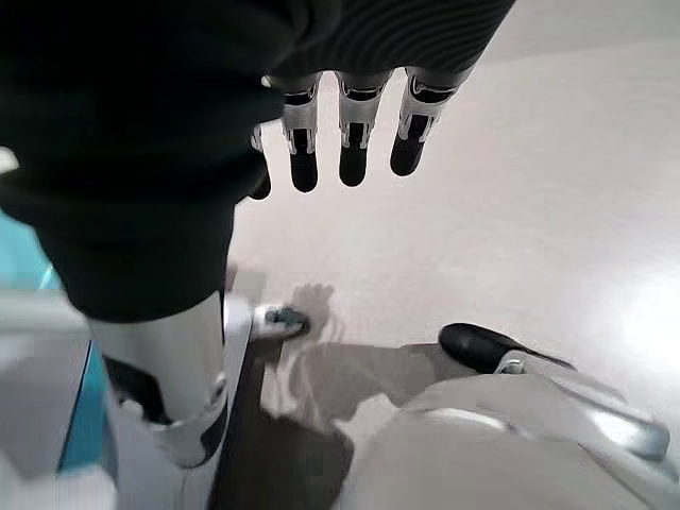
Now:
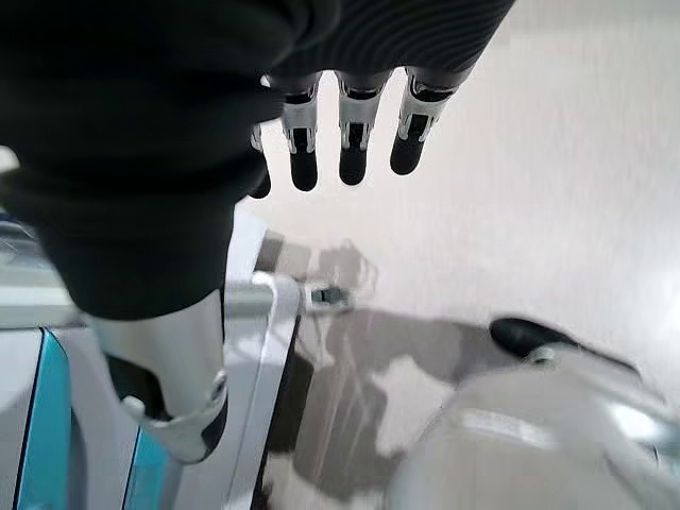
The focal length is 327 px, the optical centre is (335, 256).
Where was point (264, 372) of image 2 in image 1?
hidden
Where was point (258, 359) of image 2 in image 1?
hidden
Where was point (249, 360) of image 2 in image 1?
hidden
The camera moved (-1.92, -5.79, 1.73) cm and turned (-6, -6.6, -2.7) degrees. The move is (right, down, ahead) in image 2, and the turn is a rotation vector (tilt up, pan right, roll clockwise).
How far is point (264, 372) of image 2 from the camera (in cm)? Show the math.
Same point in image 1: hidden, so can't triangulate
Estimated depth: about 62.8 cm
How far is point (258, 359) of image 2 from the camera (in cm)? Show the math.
Same point in image 1: hidden, so can't triangulate
Estimated depth: about 61.0 cm
